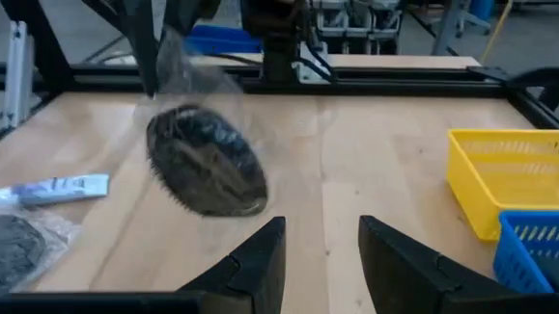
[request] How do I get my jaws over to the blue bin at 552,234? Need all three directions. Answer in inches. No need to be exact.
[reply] 8 in right, then 3 in down, then 4 in forward.
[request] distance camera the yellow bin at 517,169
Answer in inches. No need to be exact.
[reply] 13 in.
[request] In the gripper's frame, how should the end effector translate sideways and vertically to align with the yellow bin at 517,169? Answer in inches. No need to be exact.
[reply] 9 in right, then 2 in down.
